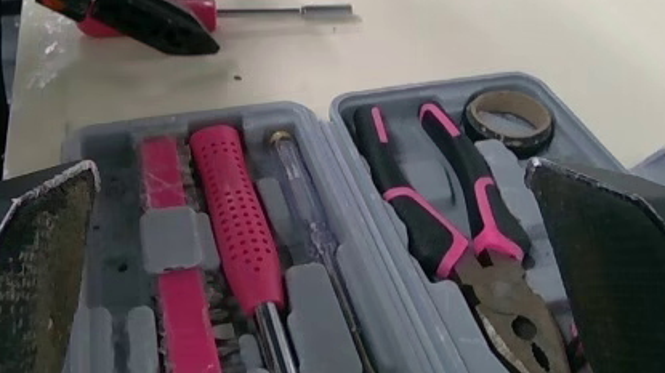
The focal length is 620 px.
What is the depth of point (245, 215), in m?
0.255
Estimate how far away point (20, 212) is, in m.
0.071
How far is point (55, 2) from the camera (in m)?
0.351
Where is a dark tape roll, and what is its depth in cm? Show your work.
Location: (489, 101)
Edges: (466, 103), (551, 136)
Apparent span = sqrt((551 - 466)^2 + (136 - 103)^2) = 91 px
Real span: about 4.3 cm
Distance from the camera = focal length * real span / apparent span = 620 * 4.3 / 91 = 29.3 cm
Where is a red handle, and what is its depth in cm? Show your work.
Location: (250, 263)
Edges: (211, 226), (261, 212)
Apparent span = sqrt((261 - 211)^2 + (226 - 212)^2) = 52 px
Real span: about 2.1 cm
Distance from the camera = focal length * real span / apparent span = 620 * 2.1 / 52 = 25.0 cm
